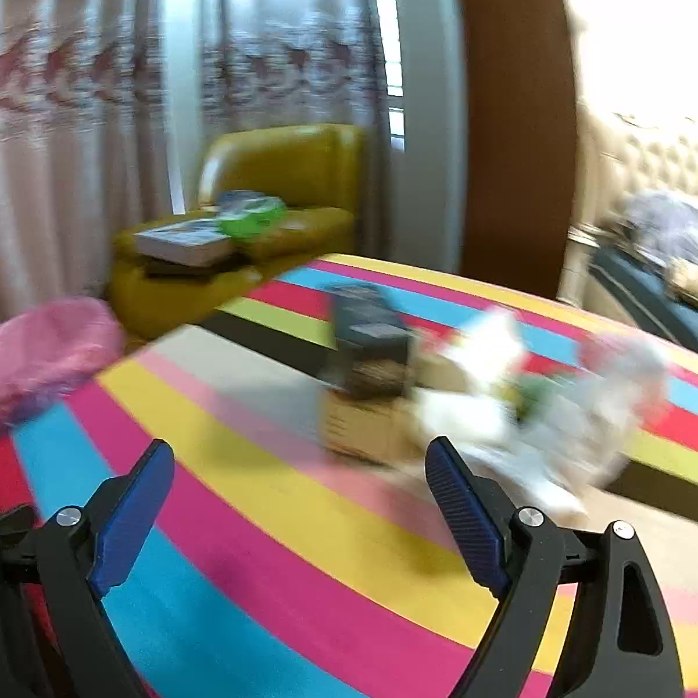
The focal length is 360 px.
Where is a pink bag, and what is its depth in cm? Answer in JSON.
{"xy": [5, 392], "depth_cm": 25.6}
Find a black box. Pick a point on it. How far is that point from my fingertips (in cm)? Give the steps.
Where the fingertips would meet: at (304, 449), depth ≈ 12.9 cm
Black box: at (370, 358), depth ≈ 17.2 cm
Ahead = object depth - fingertip depth = 17.2 - 12.9 = 4.3 cm
Right of the fingertips ≈ 3.2 cm
Down from the fingertips ≈ -3.3 cm
Distance = √(ahead² + right² + down²) = √(4.3² + 3.2² + (-3.3)²) = 6.3 cm
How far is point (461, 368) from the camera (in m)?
0.231
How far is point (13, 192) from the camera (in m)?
0.854
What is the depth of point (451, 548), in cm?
16.0
